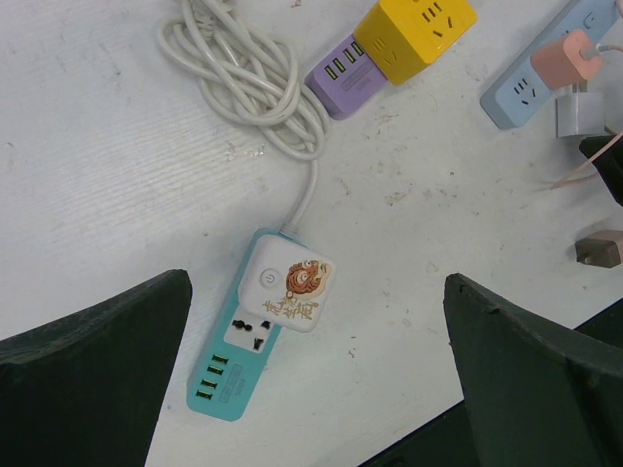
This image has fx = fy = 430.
In a left-right mirrored copy of the photo, which side of the teal power strip located at (228, 367) is the light blue power strip located at (519, 92) on, right or left? left
Rotate this image 180 degrees: would the white adapter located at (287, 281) then appear lower than the light blue power strip located at (519, 92)? no
Relative to the light blue power strip located at (519, 92), is steering to the right a move away from or toward it? toward
Rotating the picture 90 degrees counterclockwise, which would sit farther left, the teal power strip located at (228, 367) or the light blue power strip located at (519, 92)? the light blue power strip
